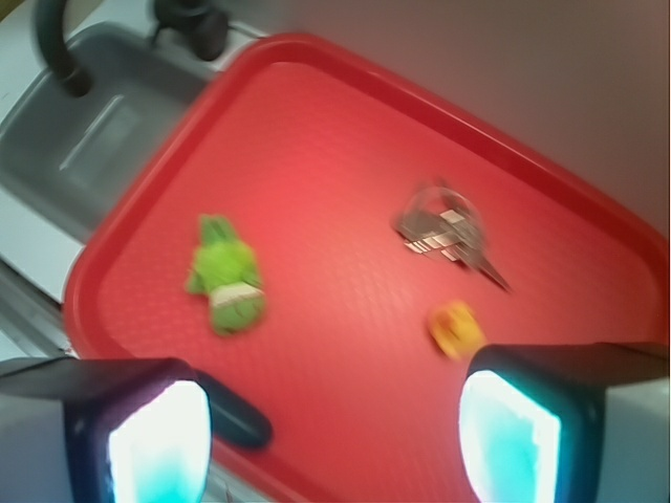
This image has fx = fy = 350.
- Where in the image can you see any tray?
- <325, 272>
- Where along the depth axis is the spot at <185, 162>, counting from the camera? Roughly is fine. Don't use digits.
- Ten inches.
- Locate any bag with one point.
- Not in the image.
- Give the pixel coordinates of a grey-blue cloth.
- Grey-blue cloth not found.
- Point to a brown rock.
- Not in this picture.
